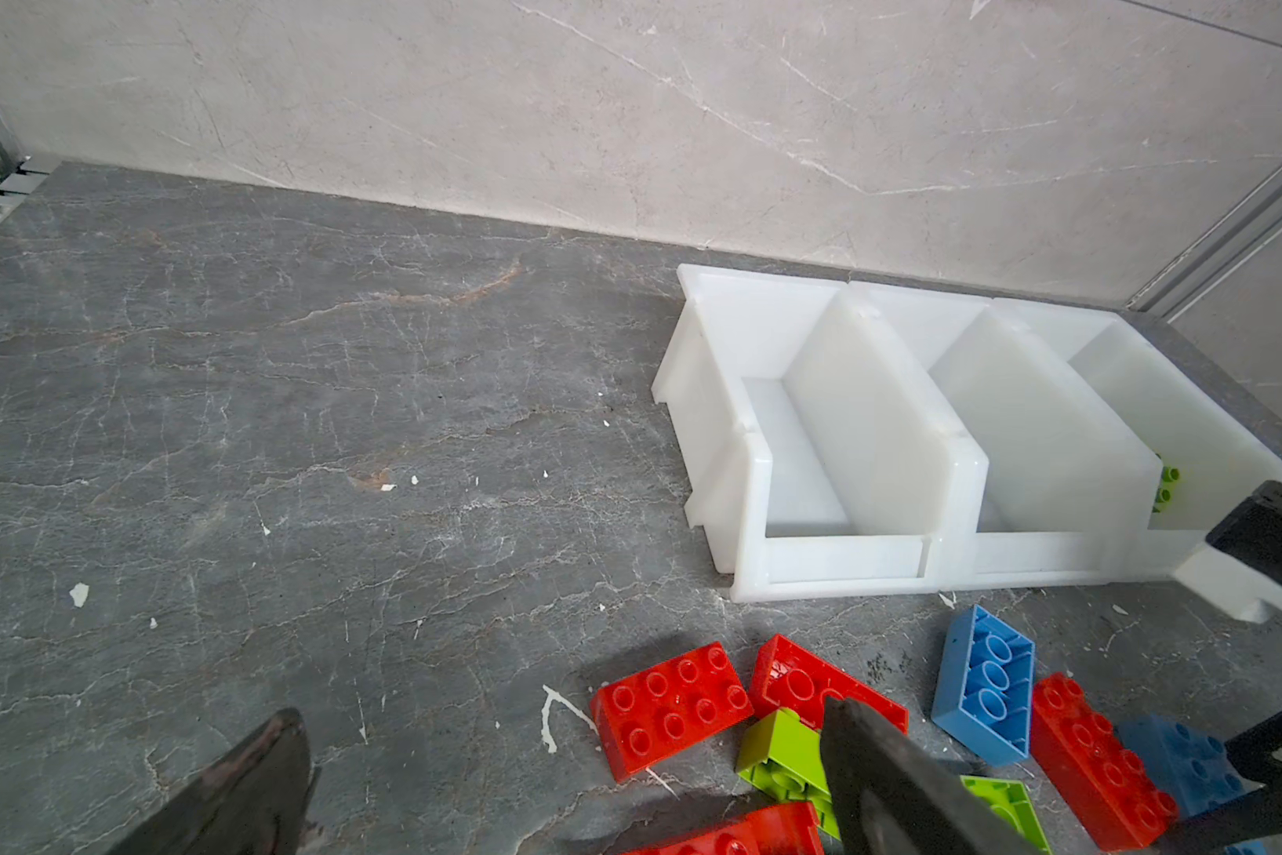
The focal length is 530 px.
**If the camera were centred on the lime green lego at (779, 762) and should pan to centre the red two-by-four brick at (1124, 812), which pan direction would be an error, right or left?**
left

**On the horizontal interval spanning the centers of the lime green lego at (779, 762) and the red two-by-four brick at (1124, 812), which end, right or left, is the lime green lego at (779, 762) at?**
left

